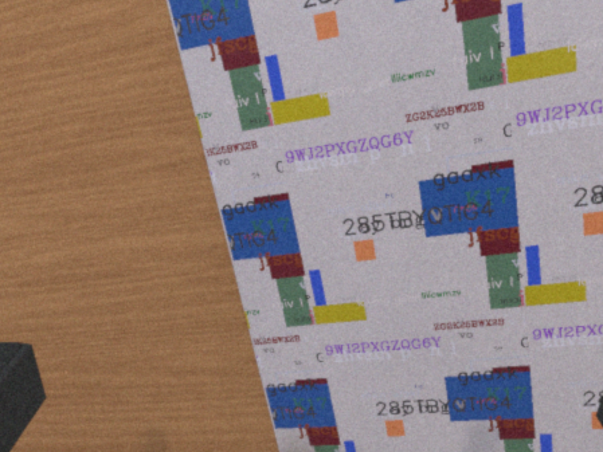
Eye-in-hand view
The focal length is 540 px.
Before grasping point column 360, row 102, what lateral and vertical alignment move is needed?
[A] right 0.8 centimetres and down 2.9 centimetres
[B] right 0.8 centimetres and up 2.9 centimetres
[B]
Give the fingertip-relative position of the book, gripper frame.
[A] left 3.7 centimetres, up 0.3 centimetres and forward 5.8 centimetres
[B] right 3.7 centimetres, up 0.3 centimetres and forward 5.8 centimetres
[B]
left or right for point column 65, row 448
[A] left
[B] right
[A]
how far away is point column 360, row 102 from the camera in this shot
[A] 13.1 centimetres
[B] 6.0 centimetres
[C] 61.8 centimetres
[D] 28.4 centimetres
[A]
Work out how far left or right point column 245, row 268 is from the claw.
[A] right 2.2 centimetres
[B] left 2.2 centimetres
[B]
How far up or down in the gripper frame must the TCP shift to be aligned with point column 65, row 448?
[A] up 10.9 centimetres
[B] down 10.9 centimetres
[B]
